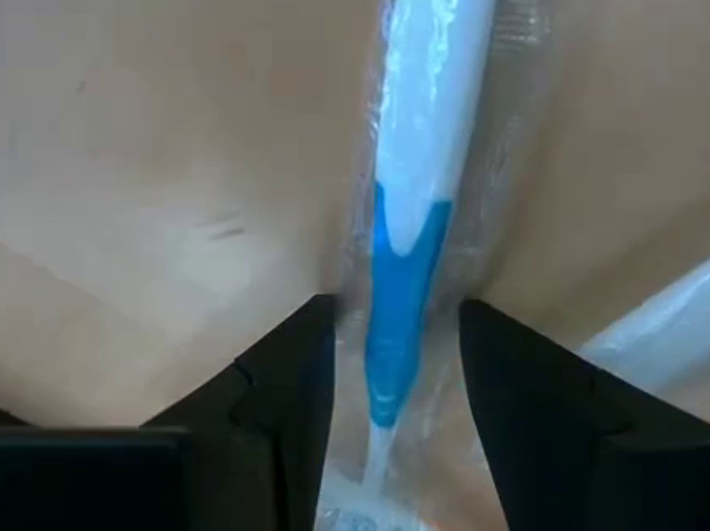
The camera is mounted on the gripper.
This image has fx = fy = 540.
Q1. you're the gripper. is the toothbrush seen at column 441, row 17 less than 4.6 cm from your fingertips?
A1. No.

